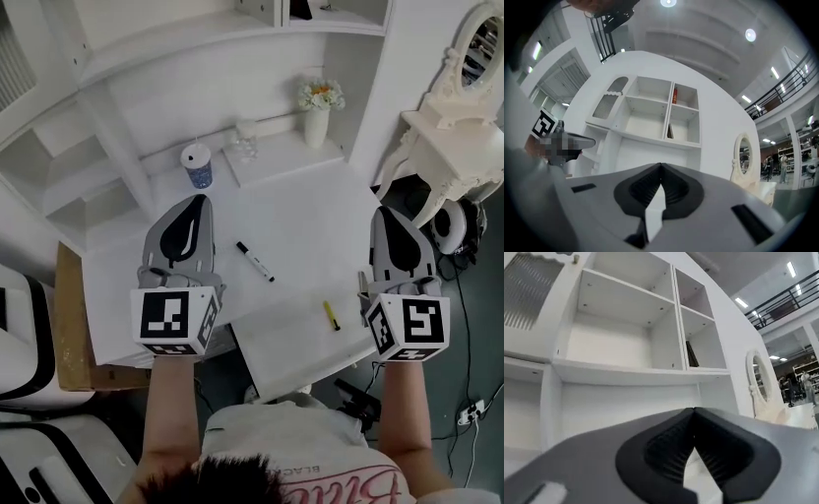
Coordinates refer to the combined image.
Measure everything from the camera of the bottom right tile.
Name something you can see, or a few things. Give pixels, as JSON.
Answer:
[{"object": "arched louvred panel", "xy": [522, 290]}]

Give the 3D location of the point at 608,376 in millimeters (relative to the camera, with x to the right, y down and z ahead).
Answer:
(-159, 0, 420)

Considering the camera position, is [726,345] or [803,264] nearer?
[726,345]

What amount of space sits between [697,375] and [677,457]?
17.66 inches

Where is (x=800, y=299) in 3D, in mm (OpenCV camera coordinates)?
(4006, -2079, 2184)

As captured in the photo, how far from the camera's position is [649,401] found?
661 millimetres

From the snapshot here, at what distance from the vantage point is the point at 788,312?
100.45 inches

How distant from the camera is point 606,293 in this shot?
458mm

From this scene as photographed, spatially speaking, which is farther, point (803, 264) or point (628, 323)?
point (803, 264)

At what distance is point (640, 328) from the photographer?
699mm

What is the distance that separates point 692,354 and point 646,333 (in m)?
0.324

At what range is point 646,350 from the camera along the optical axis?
69.7cm

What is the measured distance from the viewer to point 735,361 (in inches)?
45.17

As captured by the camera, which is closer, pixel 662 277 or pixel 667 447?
pixel 667 447

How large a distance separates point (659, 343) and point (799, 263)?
616.7cm

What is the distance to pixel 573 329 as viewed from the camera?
52.9 centimetres

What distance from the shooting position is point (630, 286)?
433 mm

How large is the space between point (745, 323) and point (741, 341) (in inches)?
21.43
